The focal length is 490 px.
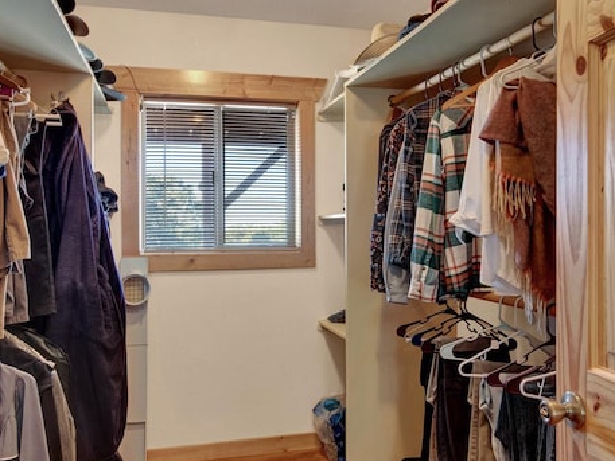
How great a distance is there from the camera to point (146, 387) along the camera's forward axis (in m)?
2.55

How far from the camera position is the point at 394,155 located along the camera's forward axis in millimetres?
1931

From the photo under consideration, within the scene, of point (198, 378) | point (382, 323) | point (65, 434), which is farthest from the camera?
point (198, 378)

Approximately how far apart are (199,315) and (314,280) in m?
0.67

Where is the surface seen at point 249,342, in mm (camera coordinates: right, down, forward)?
(-324, 623, 2758)

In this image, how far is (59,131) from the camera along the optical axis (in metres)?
1.66

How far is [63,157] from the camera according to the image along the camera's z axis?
5.41 ft

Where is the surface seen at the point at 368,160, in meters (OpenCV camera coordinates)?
(0.28, -0.33, 2.26)

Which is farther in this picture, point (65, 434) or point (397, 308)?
point (397, 308)

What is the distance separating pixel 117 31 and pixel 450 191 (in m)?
2.03

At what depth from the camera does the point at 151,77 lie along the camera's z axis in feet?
8.59

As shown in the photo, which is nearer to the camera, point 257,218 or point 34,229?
point 34,229

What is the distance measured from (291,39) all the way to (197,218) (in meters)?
1.16

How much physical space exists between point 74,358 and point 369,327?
1.23 m

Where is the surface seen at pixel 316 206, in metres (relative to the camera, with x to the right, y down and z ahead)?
(0.05, -0.14, 2.84)

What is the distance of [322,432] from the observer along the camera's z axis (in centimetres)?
270

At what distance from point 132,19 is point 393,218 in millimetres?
1845

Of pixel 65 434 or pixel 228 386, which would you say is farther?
pixel 228 386

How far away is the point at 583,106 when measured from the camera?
849mm

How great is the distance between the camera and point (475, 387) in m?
1.51

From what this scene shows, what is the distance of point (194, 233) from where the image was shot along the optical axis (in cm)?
277

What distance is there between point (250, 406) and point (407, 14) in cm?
235

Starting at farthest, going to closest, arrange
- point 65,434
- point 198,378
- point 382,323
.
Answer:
point 198,378, point 382,323, point 65,434
